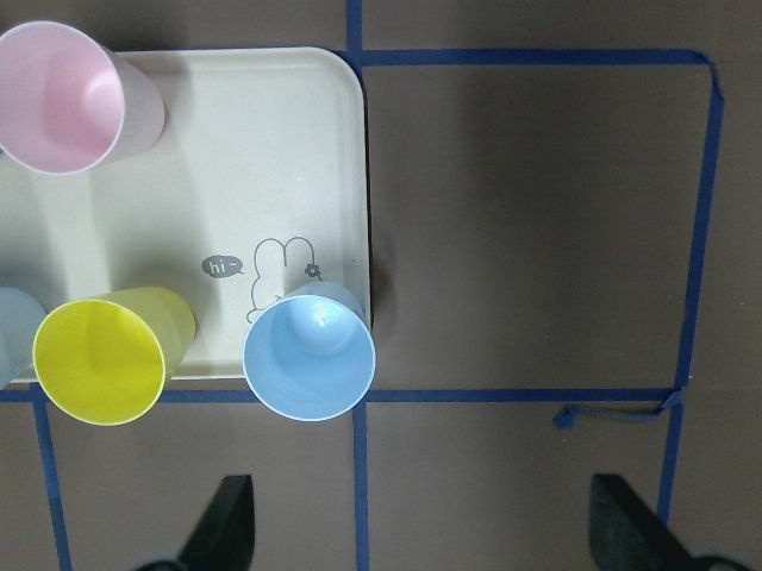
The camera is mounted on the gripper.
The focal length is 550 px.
Relative to the end effector, the yellow cup near (x=101, y=357) falls on the left.
To line the gripper up with the cream tray near (x=286, y=155) in its own frame, it must move 12.2 centimetres up.
The lateral offset of the pink cup near (x=60, y=95) from the gripper fingertips is 21.0 centimetres left.
Distance from the fingertips to the blue cup near (x=310, y=357): 24.1 centimetres.
The approach-axis offset between the TCP and the yellow cup near (x=101, y=357) is 19.7 centimetres.
The lateral offset of the cream tray near (x=286, y=155) from the gripper fingertips is 8.0 centimetres left.
